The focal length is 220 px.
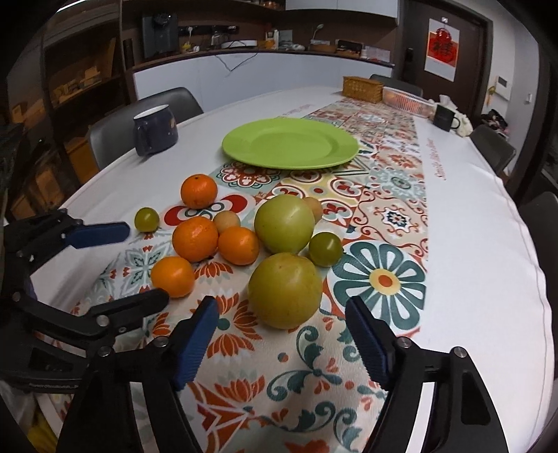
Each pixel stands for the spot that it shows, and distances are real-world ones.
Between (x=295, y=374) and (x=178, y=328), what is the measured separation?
84mm

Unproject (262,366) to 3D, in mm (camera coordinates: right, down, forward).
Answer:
(-13, 84, 125)

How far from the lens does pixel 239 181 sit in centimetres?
26.6

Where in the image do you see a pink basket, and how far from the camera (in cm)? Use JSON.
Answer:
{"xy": [406, 99], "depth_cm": 63.0}

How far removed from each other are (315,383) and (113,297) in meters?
0.188

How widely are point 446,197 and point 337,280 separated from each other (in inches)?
10.00

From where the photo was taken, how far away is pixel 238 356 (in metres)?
0.129

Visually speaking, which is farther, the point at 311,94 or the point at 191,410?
the point at 311,94

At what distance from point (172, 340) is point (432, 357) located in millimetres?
106

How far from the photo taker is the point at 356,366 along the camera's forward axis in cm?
12.3

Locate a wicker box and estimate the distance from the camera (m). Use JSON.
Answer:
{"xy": [363, 89], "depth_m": 0.684}

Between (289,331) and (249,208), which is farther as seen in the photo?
(249,208)

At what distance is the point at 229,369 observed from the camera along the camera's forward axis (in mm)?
123

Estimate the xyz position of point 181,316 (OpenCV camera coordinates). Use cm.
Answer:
(-7.8, 5.9, 14.7)

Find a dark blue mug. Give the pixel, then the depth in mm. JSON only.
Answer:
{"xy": [155, 129], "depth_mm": 313}

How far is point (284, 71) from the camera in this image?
144.0cm

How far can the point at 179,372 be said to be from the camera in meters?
0.058

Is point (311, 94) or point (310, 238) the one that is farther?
point (311, 94)

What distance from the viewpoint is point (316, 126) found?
369mm

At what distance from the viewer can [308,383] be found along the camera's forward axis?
0.117m

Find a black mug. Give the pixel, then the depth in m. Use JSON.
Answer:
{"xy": [446, 118], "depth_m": 0.551}
